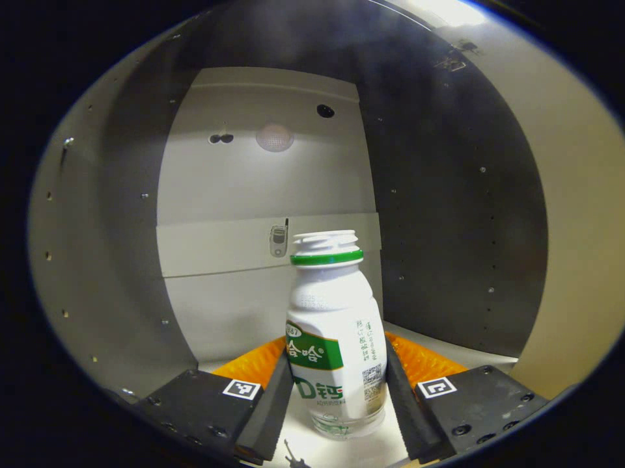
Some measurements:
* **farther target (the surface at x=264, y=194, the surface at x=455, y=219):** the surface at x=264, y=194
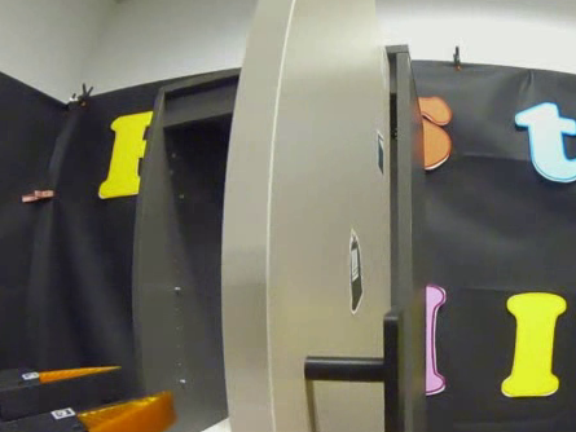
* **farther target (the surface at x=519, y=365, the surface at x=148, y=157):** the surface at x=519, y=365
